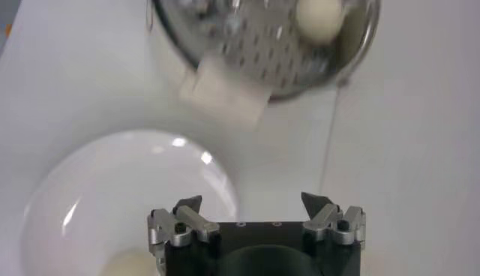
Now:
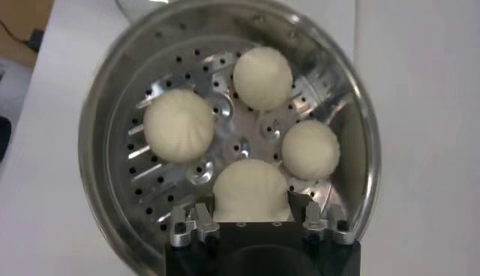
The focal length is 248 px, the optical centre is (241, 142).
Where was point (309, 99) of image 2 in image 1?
out of view
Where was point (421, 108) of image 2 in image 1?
[404, 44]
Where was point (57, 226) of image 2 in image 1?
[75, 59]
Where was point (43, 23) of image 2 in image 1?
out of view
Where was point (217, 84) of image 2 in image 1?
out of view
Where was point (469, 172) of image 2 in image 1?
[431, 108]
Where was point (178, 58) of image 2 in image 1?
out of view
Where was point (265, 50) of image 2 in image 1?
out of view
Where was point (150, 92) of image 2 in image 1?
out of view
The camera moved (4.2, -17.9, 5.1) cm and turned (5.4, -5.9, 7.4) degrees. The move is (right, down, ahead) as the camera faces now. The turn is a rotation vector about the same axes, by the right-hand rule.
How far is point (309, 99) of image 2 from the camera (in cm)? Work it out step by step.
In image 1: out of view, so can't triangulate
Depth by eye ≈ 33.3 cm
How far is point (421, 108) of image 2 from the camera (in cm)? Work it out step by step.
In image 1: (404, 44)
Lens distortion: small
With the camera's turn undone = (404, 44) rotated by (-5.4, 5.9, -7.4) degrees = (423, 42)
Shift in y = 42 − 108 = -66 px
Pixels from centre = 42 − 142 = -100 px
Depth = (focal length × move down − pixels from centre × move ahead) / shift = (248 × (-17.9) − (-100) × 5.1) / (-66) = (-4439.2 − (-510)) / (-66) = -3929.2 / (-66) = 59.5 cm
